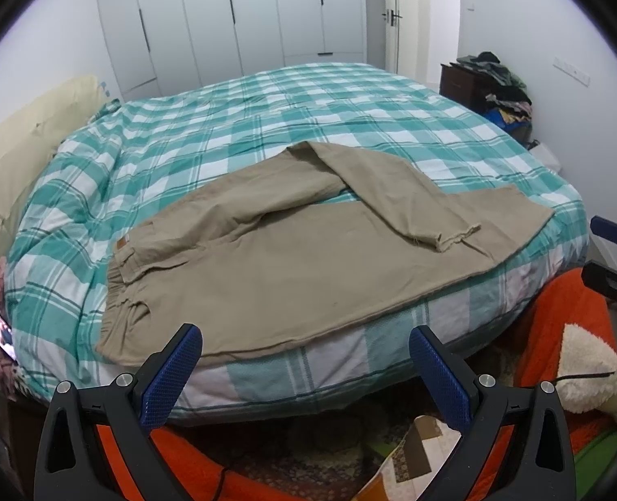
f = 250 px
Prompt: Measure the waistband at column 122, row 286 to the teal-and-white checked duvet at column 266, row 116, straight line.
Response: about 70.7 centimeters

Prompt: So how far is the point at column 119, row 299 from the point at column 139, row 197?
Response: about 36.3 centimeters

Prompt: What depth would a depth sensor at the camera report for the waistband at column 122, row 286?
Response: about 34.7 centimeters

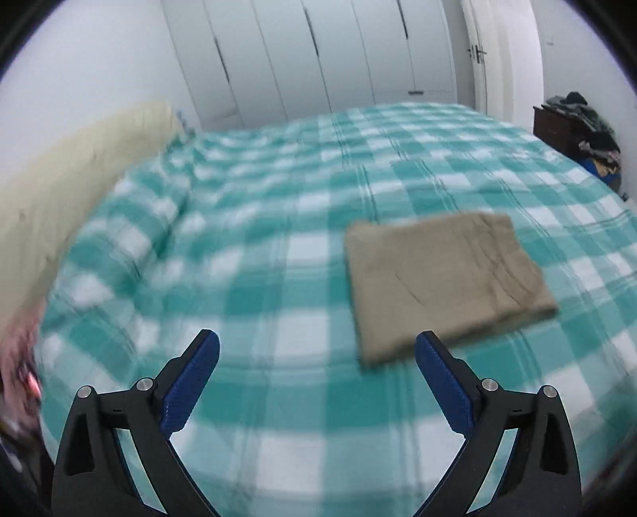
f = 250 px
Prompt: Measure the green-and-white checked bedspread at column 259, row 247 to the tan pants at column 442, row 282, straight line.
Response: about 33.9 centimeters

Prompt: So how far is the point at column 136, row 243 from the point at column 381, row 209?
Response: about 55.7 centimeters

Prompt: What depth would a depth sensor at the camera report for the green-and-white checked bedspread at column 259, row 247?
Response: about 47.6 centimeters

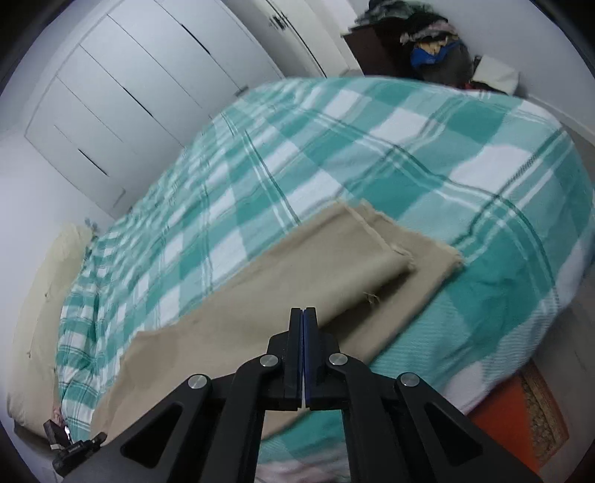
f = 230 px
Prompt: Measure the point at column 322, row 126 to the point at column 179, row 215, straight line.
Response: about 46.8 centimeters

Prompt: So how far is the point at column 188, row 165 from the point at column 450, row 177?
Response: about 106.1 centimeters

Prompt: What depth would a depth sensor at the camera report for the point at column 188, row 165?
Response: about 92.8 centimeters

